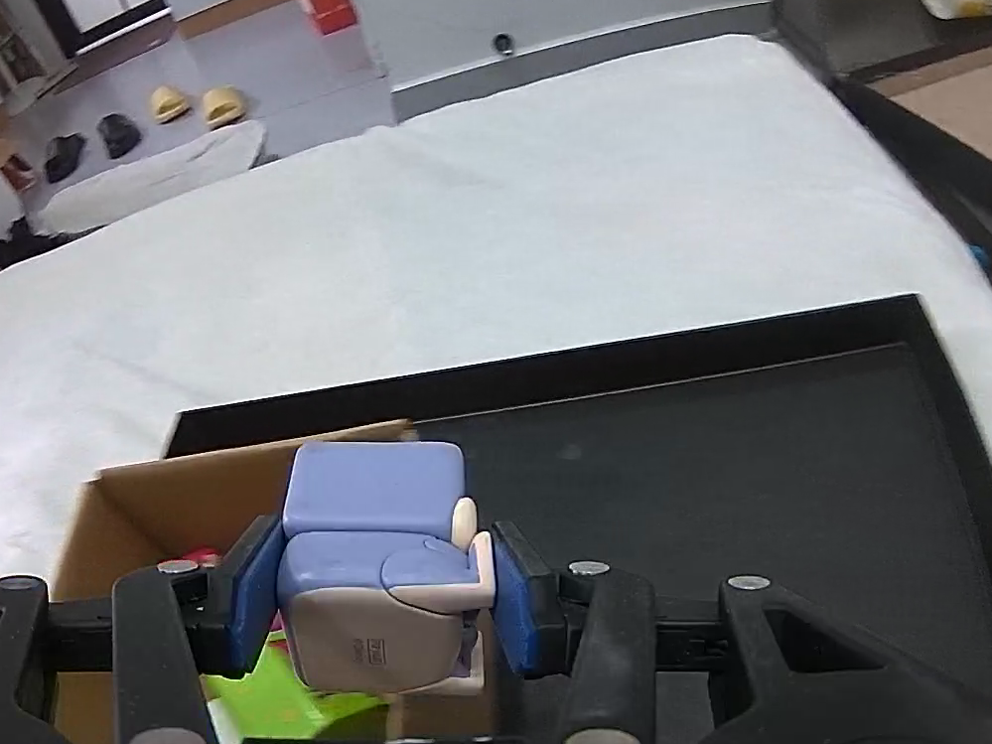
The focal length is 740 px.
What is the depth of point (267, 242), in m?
0.549
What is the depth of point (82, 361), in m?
0.529
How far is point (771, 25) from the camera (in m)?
1.350
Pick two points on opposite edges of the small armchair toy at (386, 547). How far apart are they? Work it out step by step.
Physical size ≈ 4.8 cm
Endpoints: (386, 443), (386, 692)
Size in pixels = 692 - 443 = 249 px
